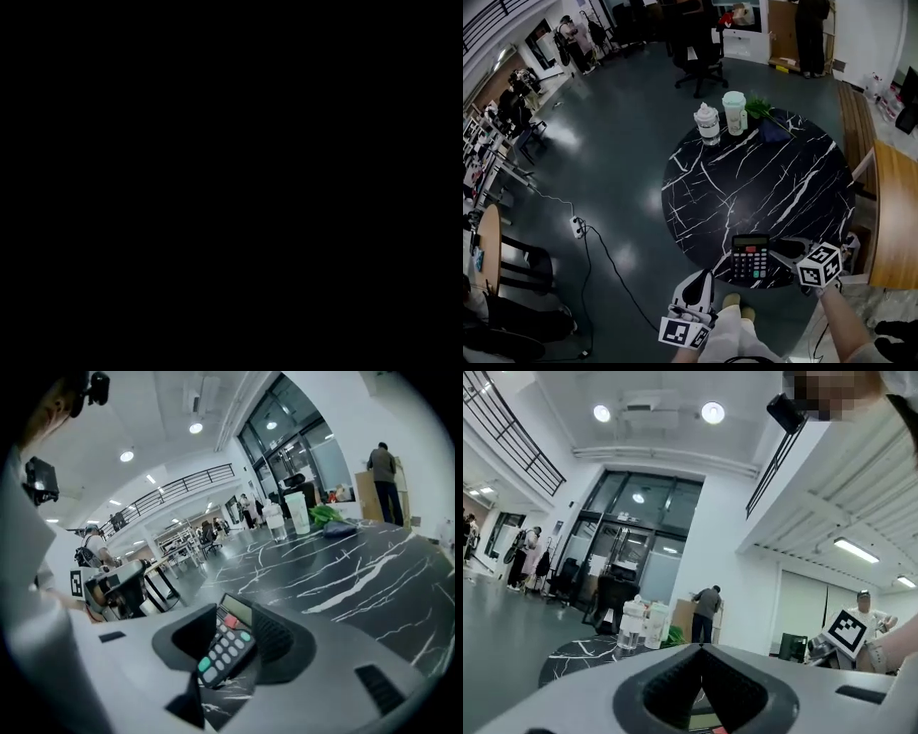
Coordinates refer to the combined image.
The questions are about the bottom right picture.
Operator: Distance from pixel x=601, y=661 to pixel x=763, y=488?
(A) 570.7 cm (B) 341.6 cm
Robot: (B) 341.6 cm
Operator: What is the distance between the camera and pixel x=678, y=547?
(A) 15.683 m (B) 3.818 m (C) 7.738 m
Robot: (B) 3.818 m
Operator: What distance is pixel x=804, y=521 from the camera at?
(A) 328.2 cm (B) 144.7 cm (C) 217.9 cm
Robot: (C) 217.9 cm
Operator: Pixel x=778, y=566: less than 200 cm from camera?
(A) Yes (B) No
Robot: (B) No
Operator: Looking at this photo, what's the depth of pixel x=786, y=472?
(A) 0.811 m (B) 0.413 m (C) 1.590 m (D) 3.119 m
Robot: (C) 1.590 m
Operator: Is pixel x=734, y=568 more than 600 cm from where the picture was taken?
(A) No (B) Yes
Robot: (A) No
